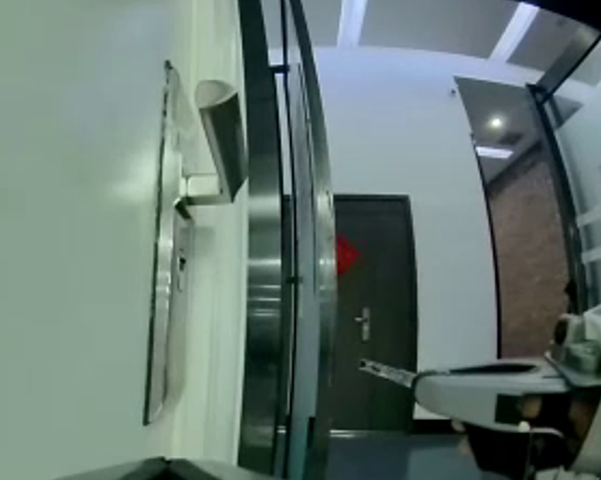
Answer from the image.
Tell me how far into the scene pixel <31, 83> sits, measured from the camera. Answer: 10 centimeters
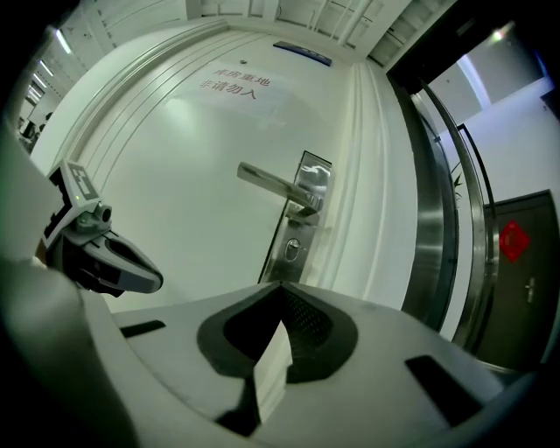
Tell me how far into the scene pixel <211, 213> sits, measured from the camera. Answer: 22 centimeters
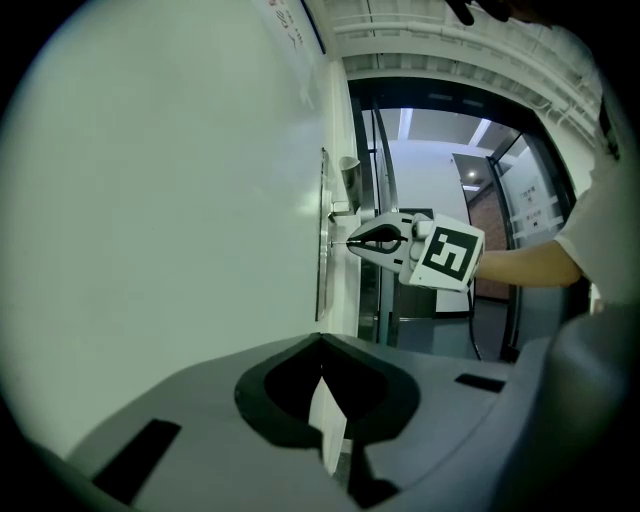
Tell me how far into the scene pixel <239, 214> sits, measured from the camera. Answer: 9 centimeters
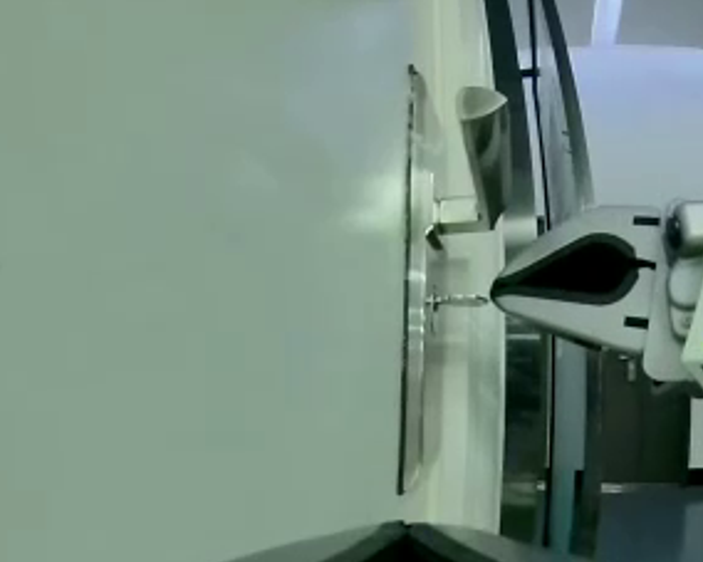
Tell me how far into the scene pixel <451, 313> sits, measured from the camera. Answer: 32 centimeters
